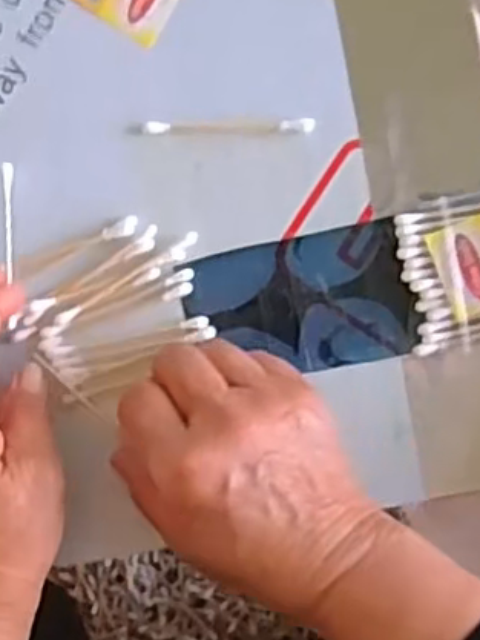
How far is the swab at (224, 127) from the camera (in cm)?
40.5
